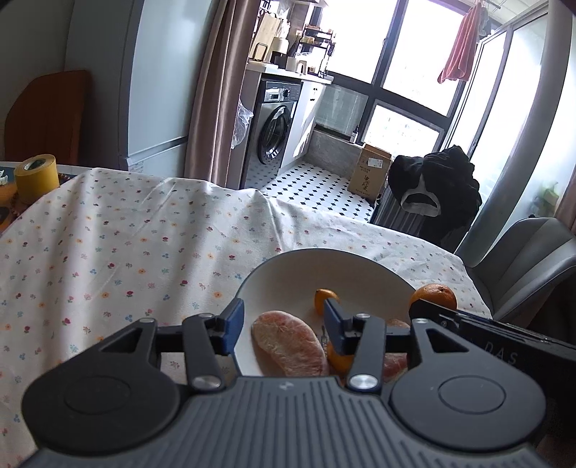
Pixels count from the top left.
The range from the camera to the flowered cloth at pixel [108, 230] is 27.2 centimeters.
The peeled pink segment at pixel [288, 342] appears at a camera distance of 19.8 centimeters.
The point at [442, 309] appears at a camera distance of 15.3 centimeters.
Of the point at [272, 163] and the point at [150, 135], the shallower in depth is the point at [150, 135].
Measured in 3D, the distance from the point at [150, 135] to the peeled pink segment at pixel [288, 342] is 90.2 centimeters.
